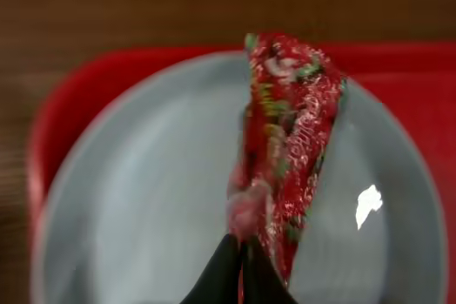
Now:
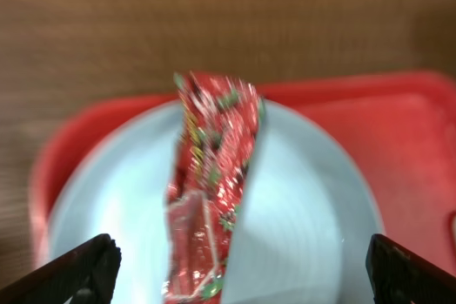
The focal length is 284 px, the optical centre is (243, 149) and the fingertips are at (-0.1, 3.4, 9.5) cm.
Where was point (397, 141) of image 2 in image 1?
out of view
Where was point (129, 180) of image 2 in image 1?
[146, 147]
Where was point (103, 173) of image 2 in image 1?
[117, 137]
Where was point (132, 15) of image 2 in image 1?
out of view
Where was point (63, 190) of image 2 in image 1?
[67, 156]
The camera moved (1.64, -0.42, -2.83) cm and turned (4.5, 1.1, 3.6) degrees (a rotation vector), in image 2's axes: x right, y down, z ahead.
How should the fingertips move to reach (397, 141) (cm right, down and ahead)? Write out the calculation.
In image 1: out of view, so can't triangulate
Estimated depth ≈ 20.7 cm
Right of the camera ≈ 11.4 cm
Down from the camera ≈ -0.6 cm
Offset = (right, down, depth) - fingertips = (11.4, -0.6, 20.7) - (-0.1, 3.4, 9.5) = (11.5, -4.0, 11.2) cm
Between the fingers? no
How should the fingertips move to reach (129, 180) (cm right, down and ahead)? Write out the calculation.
In image 1: (146, 147)
Lens distortion: small
Corrected for the turn = (146, 147) rotated by (-4.5, -1.1, -3.6) degrees = (140, 176)
Disparity in x = 140 - 129 = 11 px
Pixels from centre = 140 - 243 = -103 px
Depth = (focal length × move right - pixels from centre × move ahead) / disparity = (284 × 1.64 - (-103) × (-2.83)) / 11 = (465.76 - 291.49) / 11 = 174.27 / 11 = 15.8 cm
Right of the camera = (x - centre x) × depth / focal length = (129 - 243) × 15.8 / 284 = -6.3 cm
Down from the camera = (y - centre y) × depth / focal length = (180 - 149) × 15.8 / 284 = 1.7 cm
Offset = (right, down, depth) - fingertips = (-6.3, 1.7, 15.8) - (-0.1, 3.4, 9.5) = (-6.2, -1.7, 6.3) cm
Between the fingers? no
